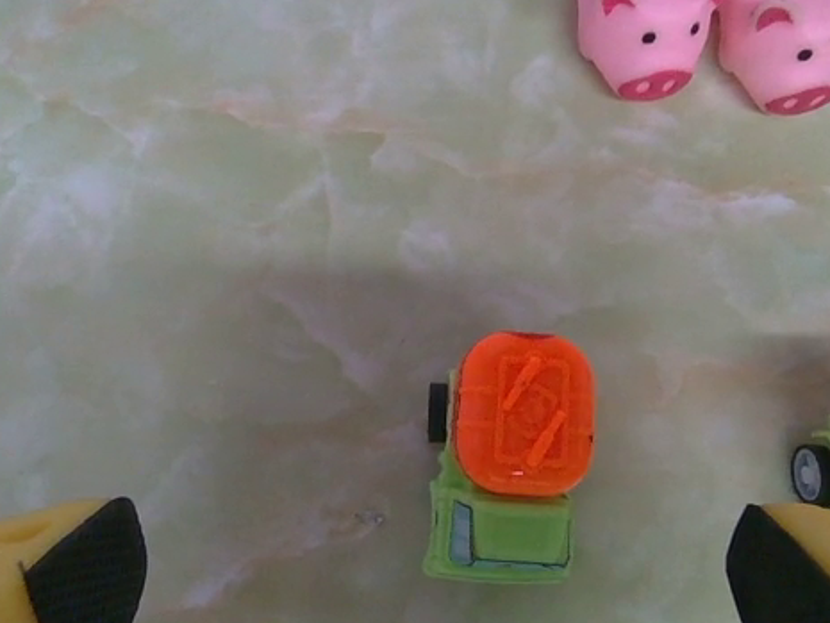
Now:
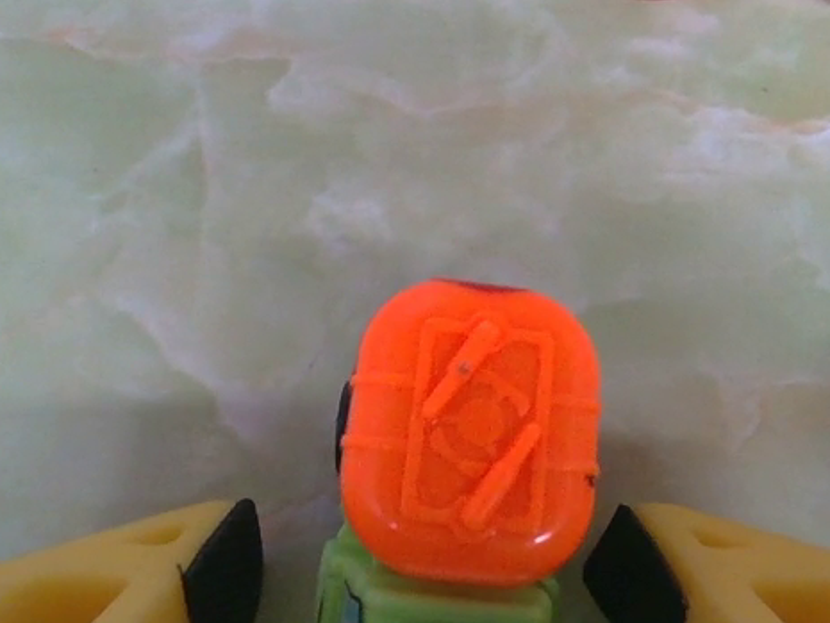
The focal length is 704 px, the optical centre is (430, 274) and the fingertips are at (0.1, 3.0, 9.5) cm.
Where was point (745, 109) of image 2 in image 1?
[688, 182]
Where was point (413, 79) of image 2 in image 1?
[468, 151]
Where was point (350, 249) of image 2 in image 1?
[426, 267]
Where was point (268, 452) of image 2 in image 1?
[375, 394]
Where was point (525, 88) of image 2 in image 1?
[543, 161]
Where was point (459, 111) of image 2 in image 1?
[498, 176]
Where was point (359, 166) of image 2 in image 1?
[431, 211]
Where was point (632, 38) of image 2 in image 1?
[617, 128]
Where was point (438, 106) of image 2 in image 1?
[484, 171]
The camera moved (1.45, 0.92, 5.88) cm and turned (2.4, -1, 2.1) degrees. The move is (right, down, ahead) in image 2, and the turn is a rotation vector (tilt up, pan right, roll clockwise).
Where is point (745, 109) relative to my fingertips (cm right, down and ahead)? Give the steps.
In image 1: (688, 182)
Lens distortion: small
Without the rotation = (688, 182) rotated by (-2.4, 1, -2.1) degrees = (698, 202)
Disparity in y = 202 − 109 = 93 px
Pixels from centre = 202 − 274 = -72 px
Depth = (focal length × move down − pixels from centre × move ahead) / disparity = (704 × 0.92 − (-72) × 5.88) / 93 = (647.68 − (-423.36)) / 93 = 1071.04 / 93 = 11.5 cm
Right of the camera = (x − centre x) × depth / focal length = (745 − 430) × 11.5 / 704 = 5.1 cm
Down from the camera = (y − centre y) × depth / focal length = (109 − 274) × 11.5 / 704 = -2.7 cm
From the fingertips = (right, down, depth) − fingertips = (5.1, -2.7, 11.5) − (0.1, 3.0, 9.5) = (5.0, -5.7, 2.0) cm
Between the fingers? no
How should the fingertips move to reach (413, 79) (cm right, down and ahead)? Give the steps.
In image 1: (468, 151)
Lens distortion: small
Without the rotation = (468, 151) rotated by (-2.4, 1, -2.1) degrees = (476, 180)
Disparity in y = 180 − 79 = 101 px
Pixels from centre = 180 − 274 = -94 px
Depth = (focal length × move down − pixels from centre × move ahead) / disparity = (704 × 0.92 − (-94) × 5.88) / 101 = (647.68 − (-552.72)) / 101 = 1200.4 / 101 = 11.9 cm
Right of the camera = (x − centre x) × depth / focal length = (413 − 430) × 11.9 / 704 = -0.3 cm
Down from the camera = (y − centre y) × depth / focal length = (79 − 274) × 11.9 / 704 = -3.3 cm
From the fingertips = (right, down, depth) − fingertips = (-0.3, -3.3, 11.9) − (0.1, 3.0, 9.5) = (-0.4, -6.3, 2.4) cm
Between the fingers? no
